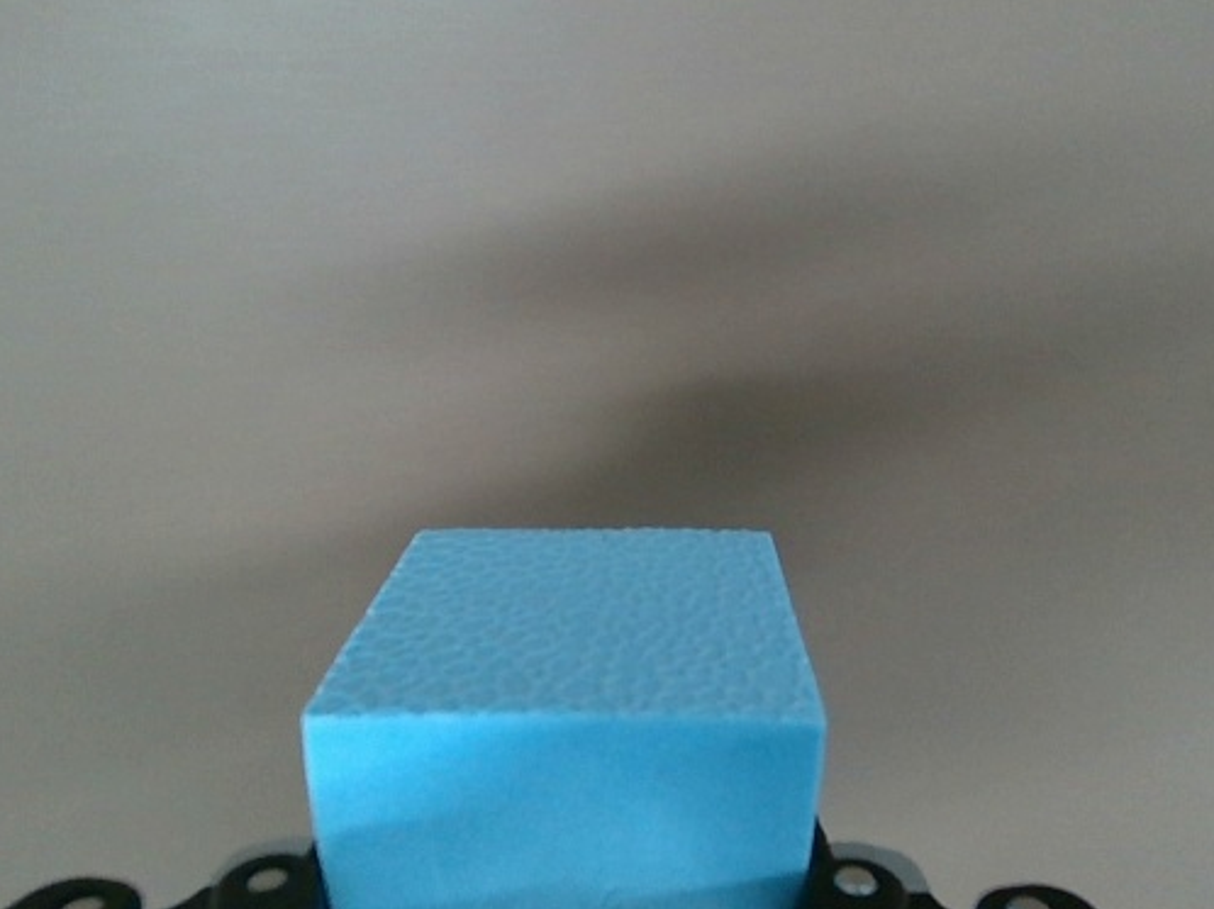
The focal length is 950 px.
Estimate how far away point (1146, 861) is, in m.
0.41
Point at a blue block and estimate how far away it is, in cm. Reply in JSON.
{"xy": [566, 725], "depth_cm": 11.1}
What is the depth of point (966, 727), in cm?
37.5
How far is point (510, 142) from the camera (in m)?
0.28
